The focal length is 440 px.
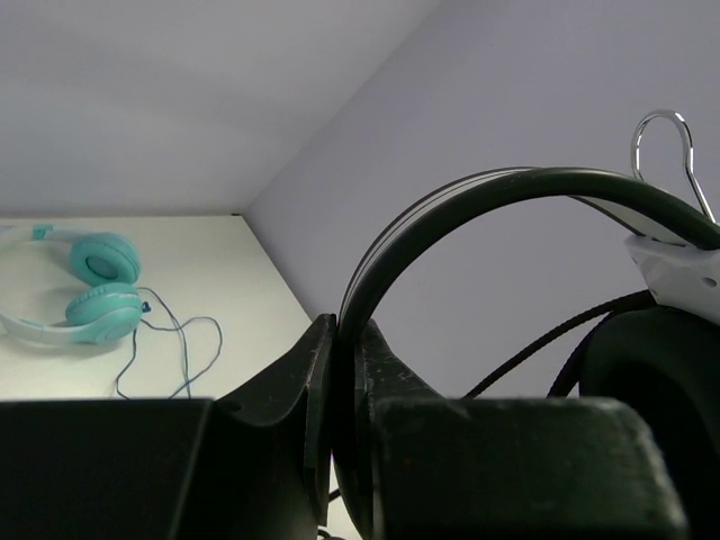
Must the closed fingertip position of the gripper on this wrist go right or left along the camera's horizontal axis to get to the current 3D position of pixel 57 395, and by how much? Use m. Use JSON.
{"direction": "left", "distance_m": 0.348}

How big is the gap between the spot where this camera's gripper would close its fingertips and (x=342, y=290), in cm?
79.6

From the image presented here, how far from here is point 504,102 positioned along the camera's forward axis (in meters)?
0.749

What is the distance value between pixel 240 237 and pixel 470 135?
52.0 centimetres

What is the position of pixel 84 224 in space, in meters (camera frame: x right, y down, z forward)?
(-0.432, -0.081, 0.677)

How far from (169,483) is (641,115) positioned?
2.666 feet

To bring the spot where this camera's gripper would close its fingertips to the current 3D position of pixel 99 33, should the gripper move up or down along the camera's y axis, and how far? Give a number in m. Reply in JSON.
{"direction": "up", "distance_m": 0.274}

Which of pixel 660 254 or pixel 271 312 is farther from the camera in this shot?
pixel 271 312

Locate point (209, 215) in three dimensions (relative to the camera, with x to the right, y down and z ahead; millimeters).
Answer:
(-325, -129, 929)

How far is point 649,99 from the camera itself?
2.153 ft

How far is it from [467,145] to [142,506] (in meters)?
0.824

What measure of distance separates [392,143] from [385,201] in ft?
0.369

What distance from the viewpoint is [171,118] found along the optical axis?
62.9 centimetres

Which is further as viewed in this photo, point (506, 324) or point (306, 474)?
point (506, 324)

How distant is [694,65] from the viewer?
62.5 centimetres

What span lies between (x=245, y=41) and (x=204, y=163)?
24.7 cm

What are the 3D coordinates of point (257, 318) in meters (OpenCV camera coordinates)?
(-0.203, 0.081, 0.840)

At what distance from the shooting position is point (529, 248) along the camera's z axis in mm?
768

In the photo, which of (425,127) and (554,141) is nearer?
(554,141)

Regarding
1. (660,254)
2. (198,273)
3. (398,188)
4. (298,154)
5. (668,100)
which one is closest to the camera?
(660,254)

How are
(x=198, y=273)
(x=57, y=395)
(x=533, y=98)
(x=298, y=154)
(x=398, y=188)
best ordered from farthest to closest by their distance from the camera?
1. (x=298, y=154)
2. (x=398, y=188)
3. (x=198, y=273)
4. (x=533, y=98)
5. (x=57, y=395)

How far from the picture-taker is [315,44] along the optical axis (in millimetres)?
682

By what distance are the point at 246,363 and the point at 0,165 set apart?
435 millimetres

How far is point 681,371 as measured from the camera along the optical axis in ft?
0.448

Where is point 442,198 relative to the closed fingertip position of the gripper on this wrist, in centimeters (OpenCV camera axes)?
(2.7, -3.7, -3.3)

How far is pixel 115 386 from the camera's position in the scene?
1.834 ft

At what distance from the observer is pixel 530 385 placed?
0.787 meters
